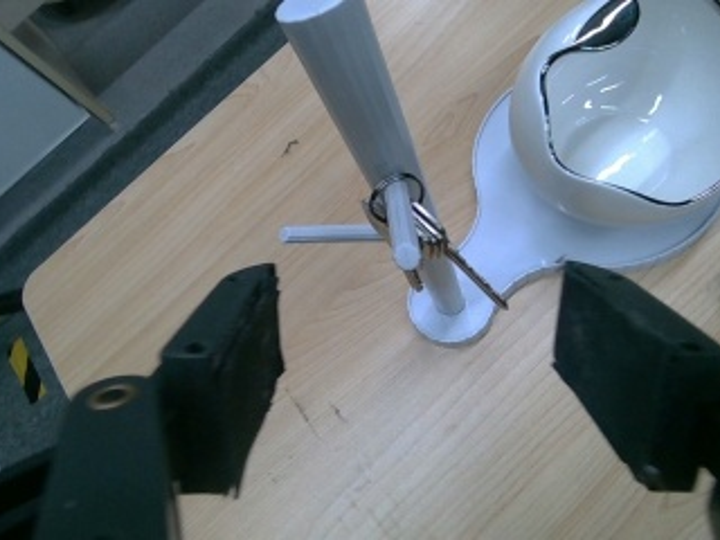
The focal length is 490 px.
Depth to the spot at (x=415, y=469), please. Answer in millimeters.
312 millimeters from the camera.
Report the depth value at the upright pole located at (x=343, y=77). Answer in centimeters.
14.0 centimeters.
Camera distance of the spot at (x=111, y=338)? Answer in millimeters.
Estimated at 411 millimeters.
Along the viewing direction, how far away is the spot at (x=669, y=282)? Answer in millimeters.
I'd estimate 306 millimeters.
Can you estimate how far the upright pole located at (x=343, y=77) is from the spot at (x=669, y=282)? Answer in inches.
~10.6 inches
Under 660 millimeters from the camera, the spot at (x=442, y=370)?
yes
